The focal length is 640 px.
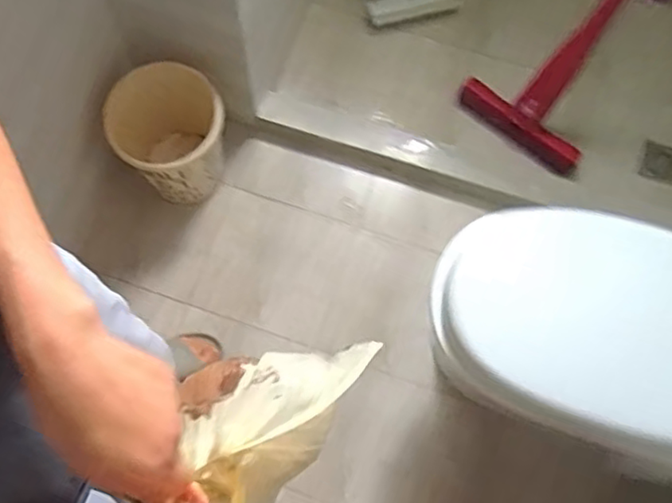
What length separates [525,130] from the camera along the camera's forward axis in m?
1.54

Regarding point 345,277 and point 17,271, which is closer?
point 17,271

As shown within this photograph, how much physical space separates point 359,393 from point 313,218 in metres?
0.42

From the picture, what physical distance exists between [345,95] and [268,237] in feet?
1.30

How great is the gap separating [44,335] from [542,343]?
947 mm

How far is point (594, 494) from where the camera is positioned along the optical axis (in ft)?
4.28

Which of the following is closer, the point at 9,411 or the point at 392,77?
the point at 9,411

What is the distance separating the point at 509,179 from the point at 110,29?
92.9 cm

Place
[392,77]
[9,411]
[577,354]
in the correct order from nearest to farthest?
[9,411] < [577,354] < [392,77]

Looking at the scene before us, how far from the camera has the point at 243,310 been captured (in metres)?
1.41

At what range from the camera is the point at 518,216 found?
1085mm

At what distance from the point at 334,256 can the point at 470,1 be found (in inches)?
32.02

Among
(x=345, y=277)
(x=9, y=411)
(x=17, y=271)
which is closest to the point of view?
(x=17, y=271)

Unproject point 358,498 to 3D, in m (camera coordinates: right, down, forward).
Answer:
(0.046, 0.506, 1.270)

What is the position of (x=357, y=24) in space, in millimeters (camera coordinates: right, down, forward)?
(48, -558, 1631)

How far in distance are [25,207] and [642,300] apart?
0.96 m

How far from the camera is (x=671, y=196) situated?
1.52 meters

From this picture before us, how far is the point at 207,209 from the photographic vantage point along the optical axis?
4.763ft

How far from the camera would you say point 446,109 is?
160.1cm

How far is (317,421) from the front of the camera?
2.264 ft

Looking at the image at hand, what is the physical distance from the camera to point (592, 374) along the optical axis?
3.581 ft

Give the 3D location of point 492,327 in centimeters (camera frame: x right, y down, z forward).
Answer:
(27.6, 13.7, 114.3)

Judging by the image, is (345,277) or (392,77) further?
(392,77)
